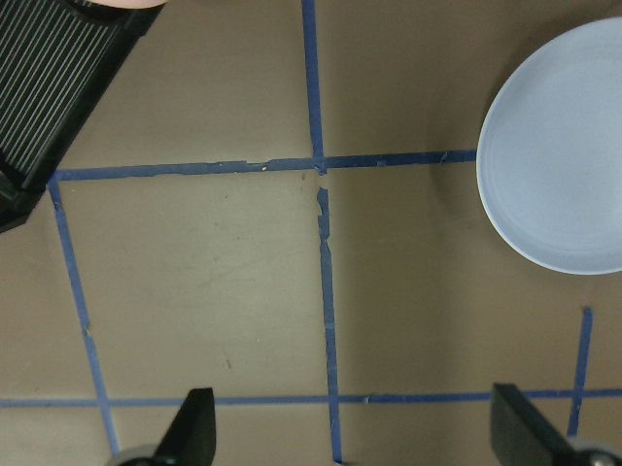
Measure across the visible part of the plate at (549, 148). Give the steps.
True span ≈ 17.9 cm
Edge pixels: (549, 43), (549, 267)
Span in the image = 267 - 43 = 224 px
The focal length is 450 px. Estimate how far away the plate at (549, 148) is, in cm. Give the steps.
Depth = focal length × true span / span in the image = 450 × 17.9 / 224 = 36.0 cm
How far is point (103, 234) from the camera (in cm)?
41.4
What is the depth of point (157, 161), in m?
0.392
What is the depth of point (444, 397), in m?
0.450
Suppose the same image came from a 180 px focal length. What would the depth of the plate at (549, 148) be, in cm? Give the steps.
Depth = focal length × true span / span in the image = 180 × 17.9 / 224 = 14.4 cm
